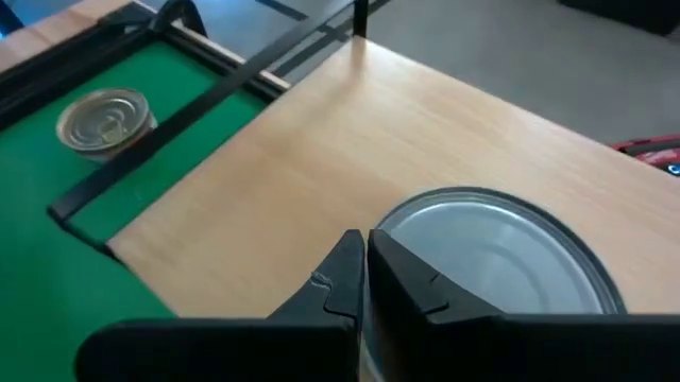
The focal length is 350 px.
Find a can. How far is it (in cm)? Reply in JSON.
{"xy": [107, 120], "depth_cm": 34.4}
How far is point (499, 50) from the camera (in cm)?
181.9
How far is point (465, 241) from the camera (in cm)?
13.9
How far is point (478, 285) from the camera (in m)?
0.132
